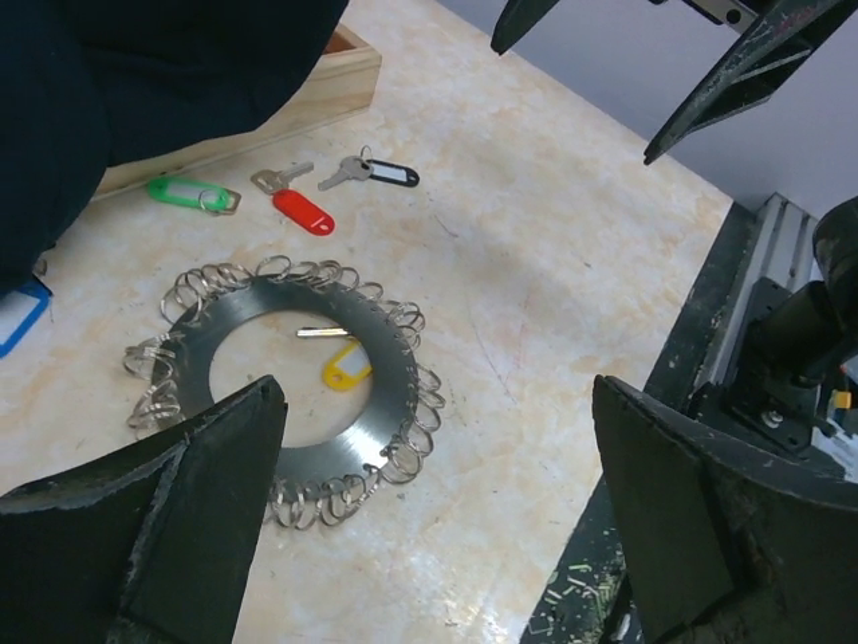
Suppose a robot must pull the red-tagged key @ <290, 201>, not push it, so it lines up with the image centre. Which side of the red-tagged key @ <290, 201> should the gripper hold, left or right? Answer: right
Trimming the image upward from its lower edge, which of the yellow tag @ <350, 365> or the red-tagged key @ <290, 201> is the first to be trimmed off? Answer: the yellow tag
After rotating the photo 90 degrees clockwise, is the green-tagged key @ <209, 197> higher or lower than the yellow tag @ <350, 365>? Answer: higher
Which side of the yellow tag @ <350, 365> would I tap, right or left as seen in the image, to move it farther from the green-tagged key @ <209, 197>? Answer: left
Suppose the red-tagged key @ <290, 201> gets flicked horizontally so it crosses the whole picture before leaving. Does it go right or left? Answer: right
